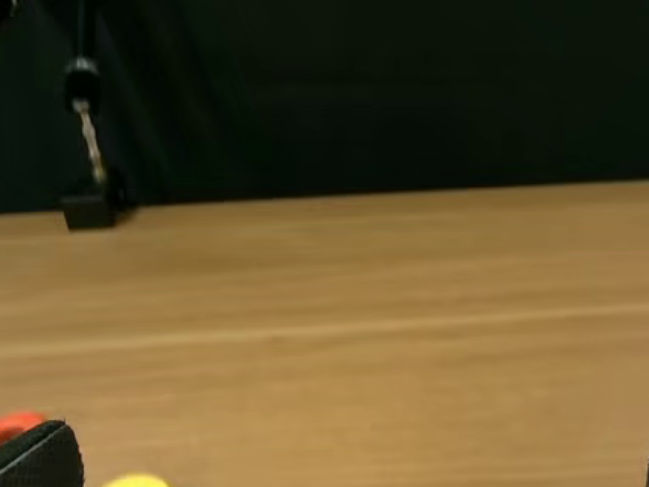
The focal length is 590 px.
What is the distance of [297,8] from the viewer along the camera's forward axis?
2.164 ft

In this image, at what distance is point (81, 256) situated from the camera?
55.3cm

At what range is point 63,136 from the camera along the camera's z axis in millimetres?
710

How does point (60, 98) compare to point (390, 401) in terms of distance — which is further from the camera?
point (60, 98)

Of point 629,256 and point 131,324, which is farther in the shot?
point 629,256

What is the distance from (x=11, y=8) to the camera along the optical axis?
0.517 metres

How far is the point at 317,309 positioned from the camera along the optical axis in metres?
0.455

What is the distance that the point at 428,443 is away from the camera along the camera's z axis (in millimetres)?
331

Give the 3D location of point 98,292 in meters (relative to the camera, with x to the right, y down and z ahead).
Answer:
(-0.185, 0.041, 0.497)

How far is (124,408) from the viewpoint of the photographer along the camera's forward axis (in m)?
0.374

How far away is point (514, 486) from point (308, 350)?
0.538 feet

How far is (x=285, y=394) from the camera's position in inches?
14.75

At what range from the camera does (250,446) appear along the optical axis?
0.339 metres

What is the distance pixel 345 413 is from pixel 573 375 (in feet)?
0.489

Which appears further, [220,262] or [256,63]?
[256,63]

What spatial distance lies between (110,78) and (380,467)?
22.23 inches

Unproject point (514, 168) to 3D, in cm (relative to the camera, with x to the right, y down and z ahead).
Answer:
(24.3, -9.6, 74.3)

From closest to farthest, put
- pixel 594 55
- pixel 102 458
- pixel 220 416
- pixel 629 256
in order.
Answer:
pixel 102 458 < pixel 220 416 < pixel 629 256 < pixel 594 55

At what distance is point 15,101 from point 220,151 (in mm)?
233

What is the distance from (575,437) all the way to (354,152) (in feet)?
1.566

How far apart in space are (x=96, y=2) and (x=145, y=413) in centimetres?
45.8

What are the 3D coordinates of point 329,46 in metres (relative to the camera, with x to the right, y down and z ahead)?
(0.007, -0.227, 0.677)

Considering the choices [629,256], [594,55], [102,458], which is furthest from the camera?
[594,55]
